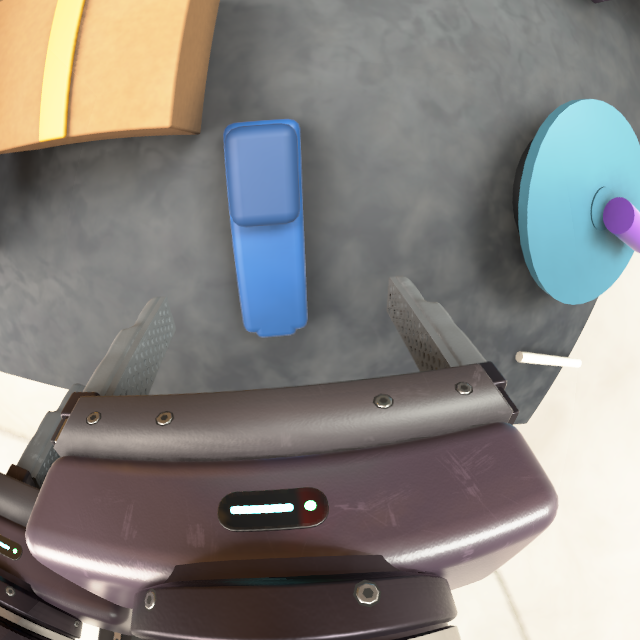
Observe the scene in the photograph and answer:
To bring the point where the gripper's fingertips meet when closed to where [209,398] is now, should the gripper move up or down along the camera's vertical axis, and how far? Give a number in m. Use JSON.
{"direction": "down", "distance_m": 0.027}

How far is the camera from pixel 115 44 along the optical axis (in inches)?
4.45

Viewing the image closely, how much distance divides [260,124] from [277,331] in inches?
6.45

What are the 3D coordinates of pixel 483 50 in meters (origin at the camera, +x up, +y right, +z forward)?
(0.239, 0.145, 0.198)

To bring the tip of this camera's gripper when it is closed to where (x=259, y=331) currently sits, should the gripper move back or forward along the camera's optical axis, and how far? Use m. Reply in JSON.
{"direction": "forward", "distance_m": 0.111}

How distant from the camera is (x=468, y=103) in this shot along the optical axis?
224mm

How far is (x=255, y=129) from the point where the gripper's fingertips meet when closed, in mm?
114

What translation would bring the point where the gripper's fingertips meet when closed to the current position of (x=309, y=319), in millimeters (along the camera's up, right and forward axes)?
(-8, 11, 143)

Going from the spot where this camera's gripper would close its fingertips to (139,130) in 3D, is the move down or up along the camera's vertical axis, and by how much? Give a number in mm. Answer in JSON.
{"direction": "up", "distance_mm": 100}

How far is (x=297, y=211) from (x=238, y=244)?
0.176 ft

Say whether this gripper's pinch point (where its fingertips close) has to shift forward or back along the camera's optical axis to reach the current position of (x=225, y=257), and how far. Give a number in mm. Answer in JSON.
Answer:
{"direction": "forward", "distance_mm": 104}

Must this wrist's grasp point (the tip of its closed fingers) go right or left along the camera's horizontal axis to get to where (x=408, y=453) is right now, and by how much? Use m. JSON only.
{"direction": "right", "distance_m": 0.038}

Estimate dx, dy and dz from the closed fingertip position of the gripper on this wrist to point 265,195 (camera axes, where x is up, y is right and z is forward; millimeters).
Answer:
(72, -14, 38)

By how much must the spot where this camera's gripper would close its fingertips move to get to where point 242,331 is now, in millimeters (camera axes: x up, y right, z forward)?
(-19, -52, 140)

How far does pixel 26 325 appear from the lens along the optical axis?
261 mm

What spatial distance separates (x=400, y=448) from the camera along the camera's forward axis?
6.0 centimetres

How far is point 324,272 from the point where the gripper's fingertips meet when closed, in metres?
0.130

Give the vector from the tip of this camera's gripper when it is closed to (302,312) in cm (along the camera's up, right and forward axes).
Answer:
(-0.2, 0.6, 10.8)

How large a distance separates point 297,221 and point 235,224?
0.149 feet

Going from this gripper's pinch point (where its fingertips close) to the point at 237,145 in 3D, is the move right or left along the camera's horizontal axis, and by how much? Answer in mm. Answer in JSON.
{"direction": "left", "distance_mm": 31}
